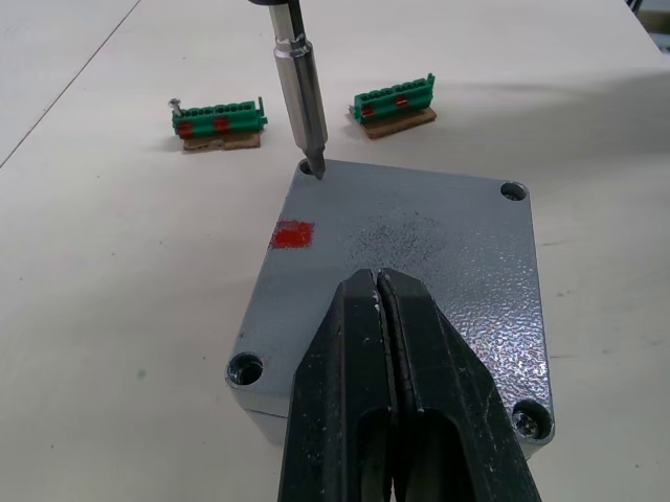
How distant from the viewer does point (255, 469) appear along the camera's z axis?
4.58 inches

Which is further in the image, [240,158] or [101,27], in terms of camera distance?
[101,27]

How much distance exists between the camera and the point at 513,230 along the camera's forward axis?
116 millimetres

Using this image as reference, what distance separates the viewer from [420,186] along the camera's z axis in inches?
4.88

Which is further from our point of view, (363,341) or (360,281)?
(360,281)

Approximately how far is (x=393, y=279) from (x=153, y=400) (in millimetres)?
91

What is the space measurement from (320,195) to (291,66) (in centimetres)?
3.9

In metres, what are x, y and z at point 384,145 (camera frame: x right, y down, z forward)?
(0.026, -0.056, 0.219)

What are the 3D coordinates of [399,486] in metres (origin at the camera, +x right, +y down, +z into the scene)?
(0.011, 0.039, 0.068)

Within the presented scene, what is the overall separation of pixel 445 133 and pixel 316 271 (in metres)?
0.152

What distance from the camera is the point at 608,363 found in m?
0.137

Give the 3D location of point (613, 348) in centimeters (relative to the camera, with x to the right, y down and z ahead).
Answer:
(9.7, 3.4, 14.1)

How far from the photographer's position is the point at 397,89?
21.9 centimetres

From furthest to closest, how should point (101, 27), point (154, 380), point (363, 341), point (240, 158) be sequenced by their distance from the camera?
point (101, 27) → point (240, 158) → point (154, 380) → point (363, 341)

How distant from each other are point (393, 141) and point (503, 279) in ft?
0.439

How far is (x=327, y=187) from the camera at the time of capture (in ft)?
0.404

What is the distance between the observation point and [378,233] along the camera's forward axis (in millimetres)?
113

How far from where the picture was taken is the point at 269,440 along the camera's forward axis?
118 mm

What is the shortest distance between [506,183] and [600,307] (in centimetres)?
6.6

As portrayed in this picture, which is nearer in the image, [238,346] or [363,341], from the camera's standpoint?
[363,341]

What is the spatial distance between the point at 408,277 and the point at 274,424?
0.049 meters

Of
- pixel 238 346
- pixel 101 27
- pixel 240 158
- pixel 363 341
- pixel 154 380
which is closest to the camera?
pixel 363 341

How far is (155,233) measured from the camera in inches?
7.06
